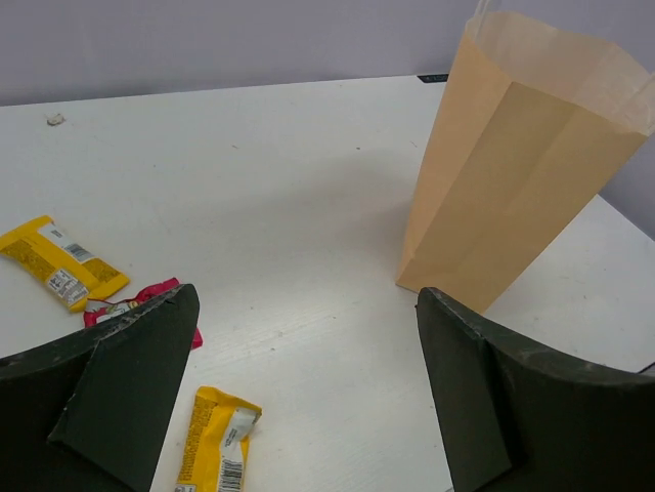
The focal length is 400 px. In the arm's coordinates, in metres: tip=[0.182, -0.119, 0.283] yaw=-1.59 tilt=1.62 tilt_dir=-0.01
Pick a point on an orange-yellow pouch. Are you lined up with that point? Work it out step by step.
Orange-yellow pouch: pixel (67, 269)
Where the gripper would land if lowered straight down: (253, 475)
Error right in the picture ≈ -0.221 m
Error up in the picture ≈ 0.179 m
Picture right, in the arm's axes = (cos(yaw), sin(yaw)) = (cos(-1.59), sin(-1.59)) = (-0.019, -1.000)
Picture up, in the arm's axes = (-sin(yaw), cos(yaw)) = (1.000, -0.019)
Move = error right · picture right + error up · picture up = -0.221 · (-0.019, -1.000) + 0.179 · (1.000, -0.019) = (0.183, 0.218) m
Goal = tip + move = (0.182, -0.119) + (0.183, 0.218) = (0.365, 0.099) m
Length of the move = √(0.183² + 0.218²) = 0.285 m
Lined up (within 0.02 m)? 0.285 ≥ 0.02, so no
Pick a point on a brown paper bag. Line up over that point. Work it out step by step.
Brown paper bag: pixel (547, 107)
Where the gripper would land if lowered straight down: (253, 475)
Error right in the picture ≈ 0.189 m
Error up in the picture ≈ 0.213 m
Picture right, in the arm's axes = (cos(yaw), sin(yaw)) = (cos(-1.59), sin(-1.59)) = (-0.019, -1.000)
Picture up, in the arm's axes = (-sin(yaw), cos(yaw)) = (1.000, -0.019)
Move = error right · picture right + error up · picture up = 0.189 · (-0.019, -1.000) + 0.213 · (1.000, -0.019) = (0.209, -0.193) m
Goal = tip + move = (0.182, -0.119) + (0.209, -0.193) = (0.391, -0.312) m
Length of the move = √(0.209² + (-0.193)²) = 0.284 m
Lined up before moving (within 0.02 m)? 0.284 ≥ 0.02, so no
